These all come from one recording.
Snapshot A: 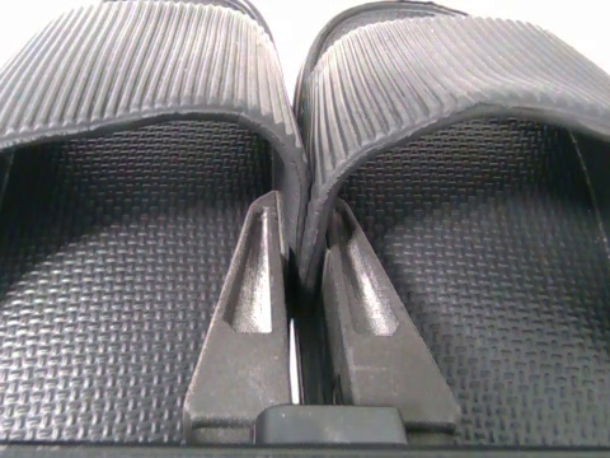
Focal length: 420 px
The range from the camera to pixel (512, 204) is 14.1 centimetres.
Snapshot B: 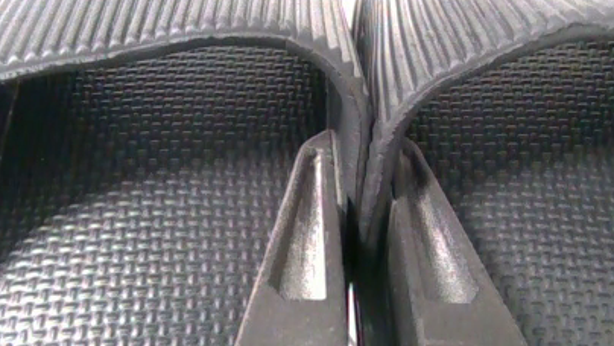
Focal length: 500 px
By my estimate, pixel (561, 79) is 14.3 centimetres from the camera.
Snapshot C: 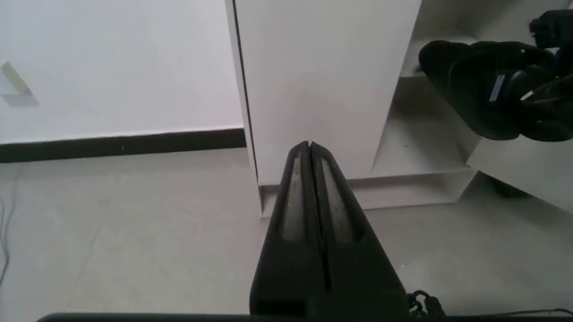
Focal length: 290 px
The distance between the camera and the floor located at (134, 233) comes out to 58.5 centimetres.
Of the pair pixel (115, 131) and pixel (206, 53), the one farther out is pixel (115, 131).
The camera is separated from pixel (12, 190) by 65.1 centimetres.
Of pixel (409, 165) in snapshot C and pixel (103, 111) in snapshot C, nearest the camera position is pixel (409, 165) in snapshot C.
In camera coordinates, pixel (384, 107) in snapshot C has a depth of 41.3 centimetres.
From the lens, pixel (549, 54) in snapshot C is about 27.3 centimetres away.
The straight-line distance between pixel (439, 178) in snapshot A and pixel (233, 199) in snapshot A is 6.7 centimetres.
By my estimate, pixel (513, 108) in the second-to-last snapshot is 13.7 centimetres from the camera.
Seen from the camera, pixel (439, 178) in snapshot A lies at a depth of 14.0 centimetres.
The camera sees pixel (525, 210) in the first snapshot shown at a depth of 14.0 centimetres.
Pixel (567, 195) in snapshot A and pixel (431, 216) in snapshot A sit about 4.7 centimetres from each other.
